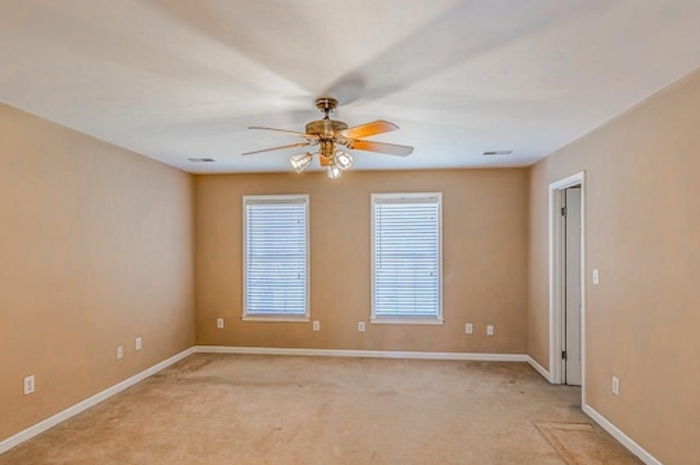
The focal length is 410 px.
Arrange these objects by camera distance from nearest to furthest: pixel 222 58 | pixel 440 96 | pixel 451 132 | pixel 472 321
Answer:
pixel 222 58, pixel 440 96, pixel 451 132, pixel 472 321

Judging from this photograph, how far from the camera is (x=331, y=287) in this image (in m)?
5.55

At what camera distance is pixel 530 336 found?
510 cm

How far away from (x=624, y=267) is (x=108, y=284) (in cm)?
454

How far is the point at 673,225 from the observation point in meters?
2.52

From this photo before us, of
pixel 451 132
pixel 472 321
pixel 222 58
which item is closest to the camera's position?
pixel 222 58

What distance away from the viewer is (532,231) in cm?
511

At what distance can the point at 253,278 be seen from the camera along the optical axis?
571cm

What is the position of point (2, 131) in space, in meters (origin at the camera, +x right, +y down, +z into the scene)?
(-2.49, -0.72, 3.02)

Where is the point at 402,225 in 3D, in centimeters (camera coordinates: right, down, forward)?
(71, -9, 548)

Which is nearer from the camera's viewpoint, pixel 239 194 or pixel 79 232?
pixel 79 232

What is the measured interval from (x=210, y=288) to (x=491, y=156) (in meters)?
4.06

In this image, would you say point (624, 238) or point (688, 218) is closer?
point (688, 218)

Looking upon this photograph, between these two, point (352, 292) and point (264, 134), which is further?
point (352, 292)

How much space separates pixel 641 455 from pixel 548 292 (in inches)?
77.9

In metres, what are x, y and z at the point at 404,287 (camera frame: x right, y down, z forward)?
(0.73, 0.74, 5.46)

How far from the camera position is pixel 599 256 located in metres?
3.42

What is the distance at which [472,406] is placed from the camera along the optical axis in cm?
372

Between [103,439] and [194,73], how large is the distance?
2.77 m

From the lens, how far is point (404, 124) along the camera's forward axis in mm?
3431

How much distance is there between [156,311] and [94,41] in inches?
138

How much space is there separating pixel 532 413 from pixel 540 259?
1.89 meters

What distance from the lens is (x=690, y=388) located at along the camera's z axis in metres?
2.33
